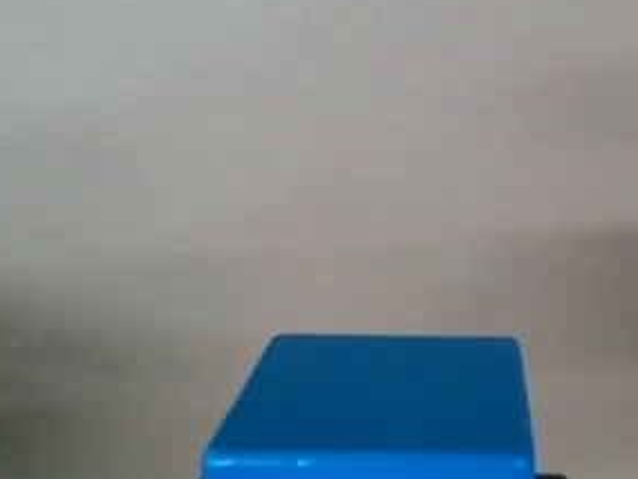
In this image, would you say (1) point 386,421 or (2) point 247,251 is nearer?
(1) point 386,421

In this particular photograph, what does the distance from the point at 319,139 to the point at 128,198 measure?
8.9 cm

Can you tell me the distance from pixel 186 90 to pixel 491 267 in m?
0.143

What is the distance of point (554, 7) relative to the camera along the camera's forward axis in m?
0.313

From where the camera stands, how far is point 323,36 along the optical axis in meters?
0.340

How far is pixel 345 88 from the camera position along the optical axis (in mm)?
344

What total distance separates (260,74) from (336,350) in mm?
204

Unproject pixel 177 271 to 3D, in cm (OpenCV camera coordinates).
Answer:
(-5.9, 1.4, 38.7)

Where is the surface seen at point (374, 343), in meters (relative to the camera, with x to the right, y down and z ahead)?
(0.011, 0.020, 0.170)

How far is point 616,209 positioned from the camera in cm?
32.7

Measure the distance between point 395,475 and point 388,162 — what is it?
0.230m

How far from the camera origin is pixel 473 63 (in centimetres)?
32.7

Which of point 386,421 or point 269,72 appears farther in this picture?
point 269,72

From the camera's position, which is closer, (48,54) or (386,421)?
(386,421)

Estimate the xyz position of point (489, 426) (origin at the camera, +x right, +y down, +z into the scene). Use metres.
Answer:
(0.026, 0.029, 0.133)

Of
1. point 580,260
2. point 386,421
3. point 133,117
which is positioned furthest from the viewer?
point 133,117

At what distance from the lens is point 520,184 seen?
1.099 ft

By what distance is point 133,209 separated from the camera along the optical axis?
1.261ft

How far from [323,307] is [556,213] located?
10.7cm

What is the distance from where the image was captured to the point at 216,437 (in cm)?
13.8

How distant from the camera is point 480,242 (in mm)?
346

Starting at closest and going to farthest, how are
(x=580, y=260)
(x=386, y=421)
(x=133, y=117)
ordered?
1. (x=386, y=421)
2. (x=580, y=260)
3. (x=133, y=117)

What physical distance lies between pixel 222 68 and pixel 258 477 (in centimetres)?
24.9
